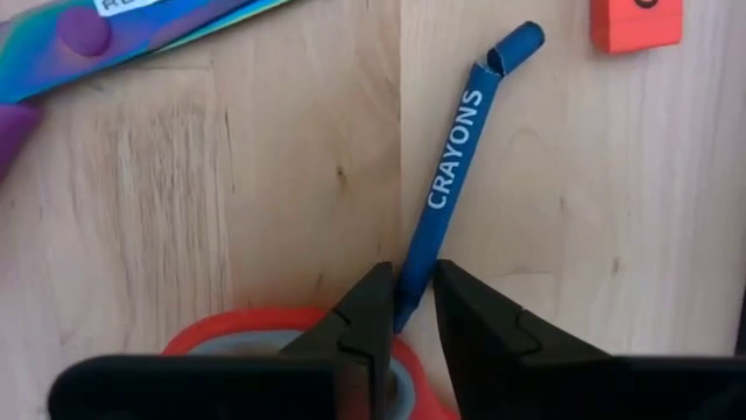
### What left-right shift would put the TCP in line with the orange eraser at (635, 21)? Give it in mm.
Right by 49 millimeters.

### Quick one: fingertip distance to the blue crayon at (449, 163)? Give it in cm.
3.8 centimeters.

